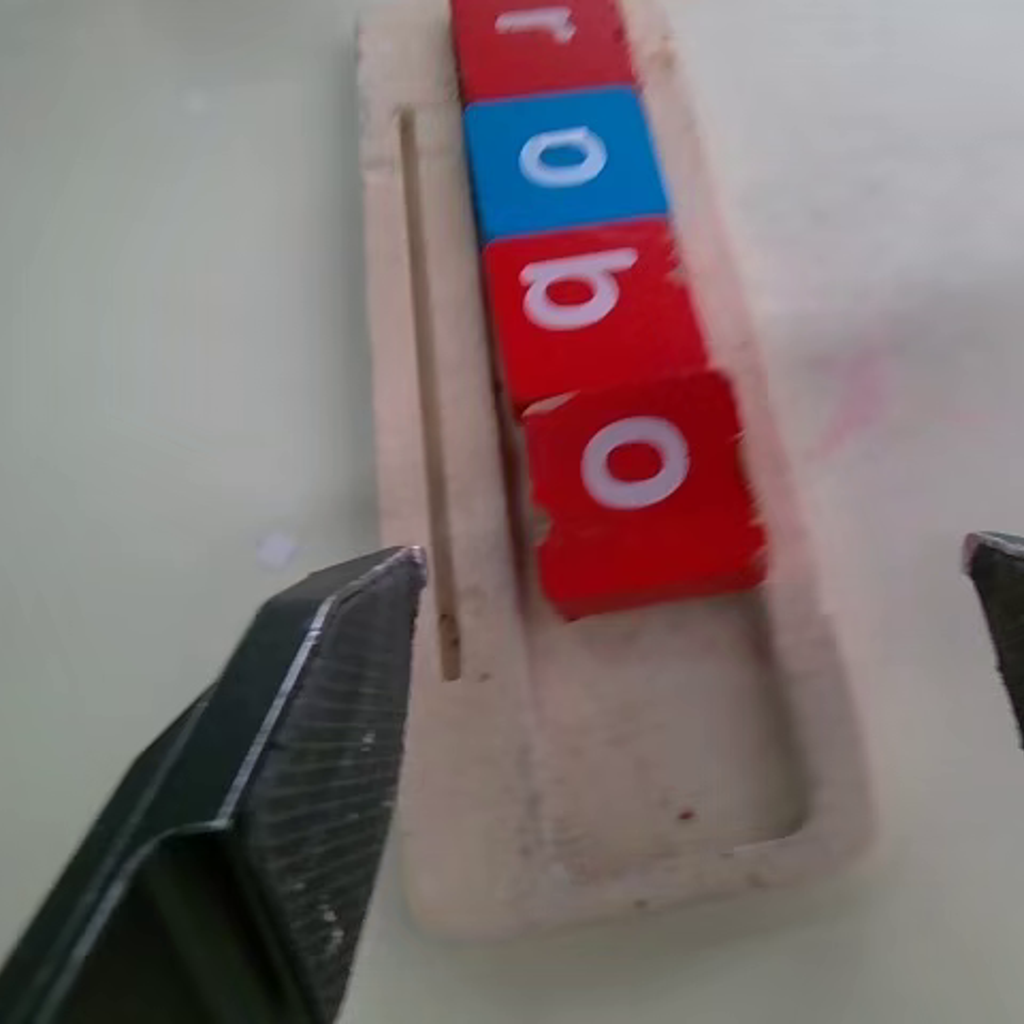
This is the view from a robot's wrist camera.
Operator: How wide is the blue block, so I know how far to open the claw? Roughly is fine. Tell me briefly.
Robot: In reality, the blue block is 0.03 metres wide.
